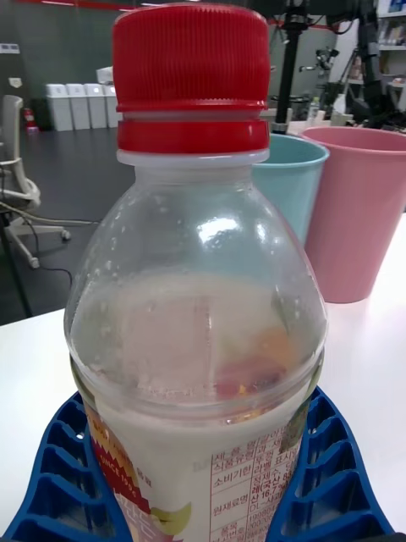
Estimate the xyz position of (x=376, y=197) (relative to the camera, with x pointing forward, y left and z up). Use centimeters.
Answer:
(40.1, -21.3, 9.1)

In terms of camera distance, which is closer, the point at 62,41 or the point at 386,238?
the point at 386,238

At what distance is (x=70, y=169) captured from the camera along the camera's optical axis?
3.959 metres

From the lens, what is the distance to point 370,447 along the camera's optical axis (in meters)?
0.302

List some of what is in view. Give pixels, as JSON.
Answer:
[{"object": "bottle", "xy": [199, 339]}]

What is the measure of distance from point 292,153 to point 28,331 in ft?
1.352

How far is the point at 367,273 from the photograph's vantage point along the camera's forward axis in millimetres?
474

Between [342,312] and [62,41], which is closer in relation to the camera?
[342,312]

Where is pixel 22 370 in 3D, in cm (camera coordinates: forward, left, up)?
(37.5, 20.4, -11.1)

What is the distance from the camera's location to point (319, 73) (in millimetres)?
7050

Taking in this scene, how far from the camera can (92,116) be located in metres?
5.705

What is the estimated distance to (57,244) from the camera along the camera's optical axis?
89.33 inches

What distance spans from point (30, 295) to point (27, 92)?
4990 mm

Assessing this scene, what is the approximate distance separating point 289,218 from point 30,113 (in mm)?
6238

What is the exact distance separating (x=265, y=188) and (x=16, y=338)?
0.352 m

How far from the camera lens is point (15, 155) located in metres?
1.841

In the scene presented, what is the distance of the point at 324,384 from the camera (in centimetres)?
36.7

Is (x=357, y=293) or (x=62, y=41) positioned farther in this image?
(x=62, y=41)
